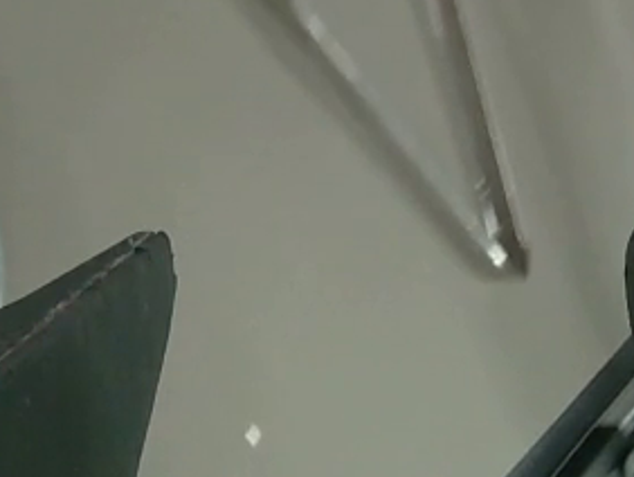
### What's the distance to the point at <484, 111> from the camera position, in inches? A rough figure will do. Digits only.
20

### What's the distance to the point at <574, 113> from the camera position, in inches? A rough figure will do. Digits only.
22

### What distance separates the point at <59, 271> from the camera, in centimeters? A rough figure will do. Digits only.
37

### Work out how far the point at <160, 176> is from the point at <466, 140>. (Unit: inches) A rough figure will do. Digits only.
8

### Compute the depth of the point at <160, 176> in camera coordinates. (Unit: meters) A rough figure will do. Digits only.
0.39

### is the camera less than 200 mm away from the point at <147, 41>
Nope

